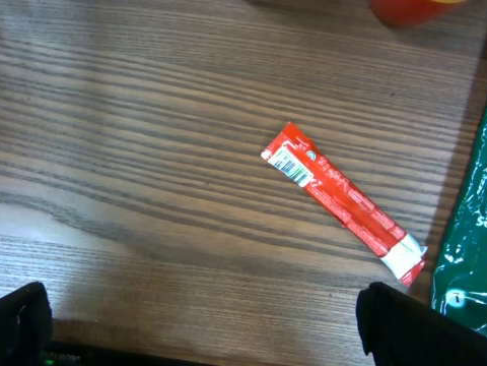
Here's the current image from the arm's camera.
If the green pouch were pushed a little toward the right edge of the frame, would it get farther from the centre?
yes
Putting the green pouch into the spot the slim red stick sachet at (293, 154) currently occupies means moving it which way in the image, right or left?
left
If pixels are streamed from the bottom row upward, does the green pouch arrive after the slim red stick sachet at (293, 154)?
no
